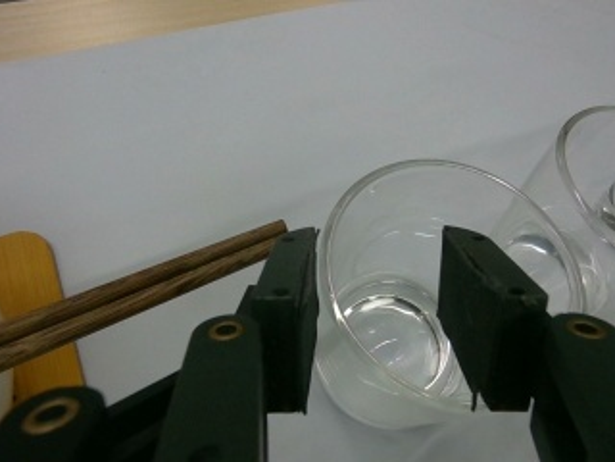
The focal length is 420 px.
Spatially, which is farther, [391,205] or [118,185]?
[118,185]

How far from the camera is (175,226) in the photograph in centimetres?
20.8

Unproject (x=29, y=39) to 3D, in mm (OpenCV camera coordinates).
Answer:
(-187, -129, 298)

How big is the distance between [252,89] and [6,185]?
138mm

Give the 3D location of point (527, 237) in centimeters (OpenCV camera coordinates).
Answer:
(7.0, 0.2, 12.6)

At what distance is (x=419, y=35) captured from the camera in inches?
12.03

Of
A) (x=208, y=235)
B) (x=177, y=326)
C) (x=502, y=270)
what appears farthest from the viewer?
(x=208, y=235)

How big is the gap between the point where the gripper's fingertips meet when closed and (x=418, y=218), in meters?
0.041

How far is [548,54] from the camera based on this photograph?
307 millimetres

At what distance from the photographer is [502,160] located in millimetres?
244

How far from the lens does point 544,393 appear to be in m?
0.065

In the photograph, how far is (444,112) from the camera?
26.3 cm

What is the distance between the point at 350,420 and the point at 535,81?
266 millimetres

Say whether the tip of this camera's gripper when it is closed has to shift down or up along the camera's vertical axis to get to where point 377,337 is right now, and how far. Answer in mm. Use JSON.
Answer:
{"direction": "down", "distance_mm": 39}

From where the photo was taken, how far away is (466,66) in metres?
0.291

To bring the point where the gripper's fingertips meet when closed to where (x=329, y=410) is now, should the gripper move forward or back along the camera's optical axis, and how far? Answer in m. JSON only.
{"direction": "forward", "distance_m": 0.056}

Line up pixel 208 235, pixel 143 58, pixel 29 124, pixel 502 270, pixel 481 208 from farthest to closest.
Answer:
pixel 143 58 → pixel 29 124 → pixel 208 235 → pixel 481 208 → pixel 502 270

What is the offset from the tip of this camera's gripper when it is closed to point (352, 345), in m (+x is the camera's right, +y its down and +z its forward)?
(-0.010, 0.017, -0.024)

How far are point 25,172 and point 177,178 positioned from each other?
73 millimetres

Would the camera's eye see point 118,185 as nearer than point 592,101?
Yes

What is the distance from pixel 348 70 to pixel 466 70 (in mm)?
86

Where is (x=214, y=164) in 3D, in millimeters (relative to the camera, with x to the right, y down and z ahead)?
(-49, -36, 229)

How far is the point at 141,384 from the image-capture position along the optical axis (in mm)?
170

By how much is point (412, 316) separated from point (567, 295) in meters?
0.081

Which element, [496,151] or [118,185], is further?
[496,151]

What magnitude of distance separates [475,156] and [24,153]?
0.247m

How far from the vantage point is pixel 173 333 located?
0.592 ft
